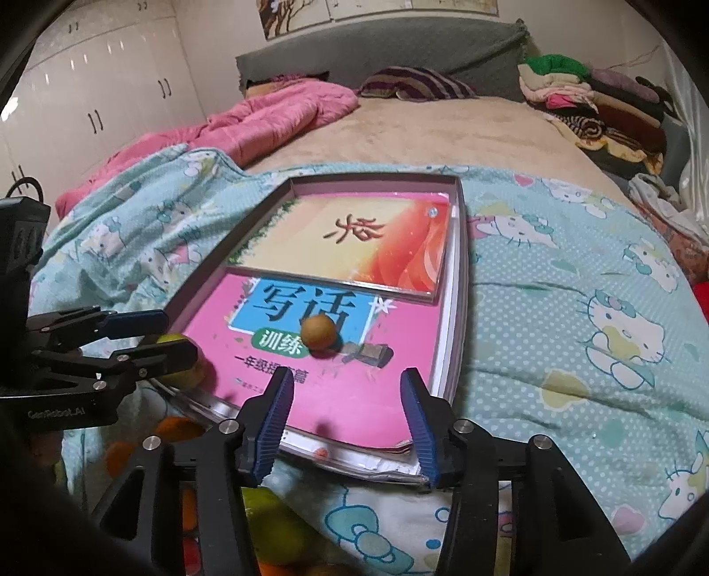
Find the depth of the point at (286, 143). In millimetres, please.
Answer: Estimated at 660 millimetres.
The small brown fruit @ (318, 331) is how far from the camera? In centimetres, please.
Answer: Close to 16.9 centimetres.
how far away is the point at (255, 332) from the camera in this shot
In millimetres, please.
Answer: Looks like 203 millimetres.
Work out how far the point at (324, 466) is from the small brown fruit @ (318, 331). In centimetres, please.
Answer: ~8.5 centimetres
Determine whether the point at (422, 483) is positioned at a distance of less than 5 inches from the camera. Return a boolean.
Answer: true
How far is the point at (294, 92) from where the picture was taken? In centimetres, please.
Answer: Close to 102.6 centimetres.
